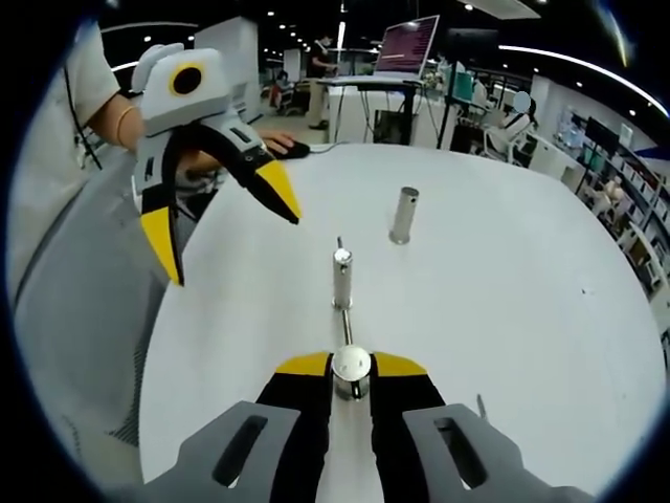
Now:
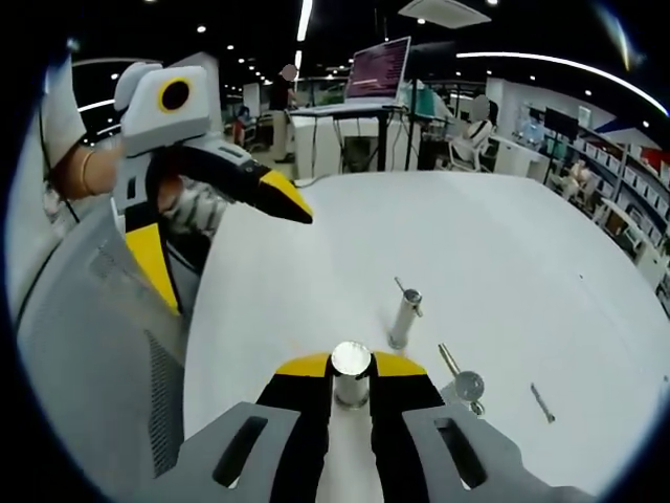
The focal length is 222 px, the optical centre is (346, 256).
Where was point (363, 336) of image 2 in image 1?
[312, 291]
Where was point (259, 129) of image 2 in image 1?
[296, 94]
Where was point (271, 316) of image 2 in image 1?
[241, 261]
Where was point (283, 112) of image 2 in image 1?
[321, 80]
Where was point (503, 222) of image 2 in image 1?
[509, 213]
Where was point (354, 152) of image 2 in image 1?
[388, 126]
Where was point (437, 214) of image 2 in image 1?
[436, 191]
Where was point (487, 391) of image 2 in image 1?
hidden
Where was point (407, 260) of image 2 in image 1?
[384, 229]
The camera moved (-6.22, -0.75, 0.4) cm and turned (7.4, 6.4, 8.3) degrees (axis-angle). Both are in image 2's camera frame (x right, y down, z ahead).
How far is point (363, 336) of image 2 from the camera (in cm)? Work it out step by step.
Match in image 1: (312, 291)
Lens distortion: small
Without the rotation = (312, 291) rotated by (-7.4, -6.4, -8.3) degrees = (293, 329)
Disparity in x = 293 - 363 = -70 px
Pixels from centre = 293 - 346 = -53 px
Depth = (focal length * move right - pixels from centre * move ahead) / disparity = (222 * (-6.22) - (-53) * 0.4) / (-70) = (-1380.84 - (-21.2)) / (-70) = -1359.64 / (-70) = 19.4 cm
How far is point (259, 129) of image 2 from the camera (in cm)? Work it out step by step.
Match in image 1: (296, 94)
Lens distortion: too large to triangulate
Estimated depth ~ 379.5 cm
